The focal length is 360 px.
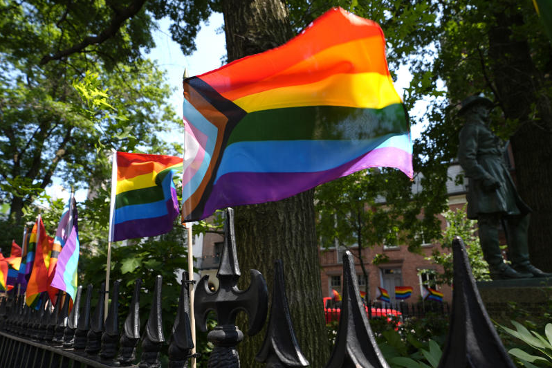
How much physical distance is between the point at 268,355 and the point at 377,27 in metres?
2.35

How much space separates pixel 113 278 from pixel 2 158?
18.5m

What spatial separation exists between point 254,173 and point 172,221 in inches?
94.3

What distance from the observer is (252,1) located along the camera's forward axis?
3.95m

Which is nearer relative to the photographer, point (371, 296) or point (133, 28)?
point (133, 28)

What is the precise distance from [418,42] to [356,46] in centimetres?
832

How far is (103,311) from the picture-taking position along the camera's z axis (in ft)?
6.28

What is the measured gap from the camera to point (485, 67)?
877 cm

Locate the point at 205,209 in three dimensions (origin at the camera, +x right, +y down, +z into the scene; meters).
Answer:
(-0.51, 0.19, 2.56)

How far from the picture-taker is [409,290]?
16189 millimetres

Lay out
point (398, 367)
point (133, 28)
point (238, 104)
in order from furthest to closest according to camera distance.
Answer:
point (133, 28), point (238, 104), point (398, 367)

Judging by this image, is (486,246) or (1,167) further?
(1,167)

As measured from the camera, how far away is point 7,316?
327 cm

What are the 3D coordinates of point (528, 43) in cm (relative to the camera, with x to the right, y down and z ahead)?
(662, -369, 957)

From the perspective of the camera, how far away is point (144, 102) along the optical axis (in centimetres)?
1339

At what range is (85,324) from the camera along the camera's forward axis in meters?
1.89

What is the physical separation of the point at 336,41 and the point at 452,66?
24.3 ft

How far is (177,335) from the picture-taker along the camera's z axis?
142cm

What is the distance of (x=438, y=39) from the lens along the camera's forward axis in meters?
10.3

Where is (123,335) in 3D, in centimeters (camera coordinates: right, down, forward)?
(-71, 70, 161)

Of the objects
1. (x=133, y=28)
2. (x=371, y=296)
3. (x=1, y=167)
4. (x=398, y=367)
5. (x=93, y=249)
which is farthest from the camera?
(x=371, y=296)

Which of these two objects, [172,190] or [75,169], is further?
[75,169]

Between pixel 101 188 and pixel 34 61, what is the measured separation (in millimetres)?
11627
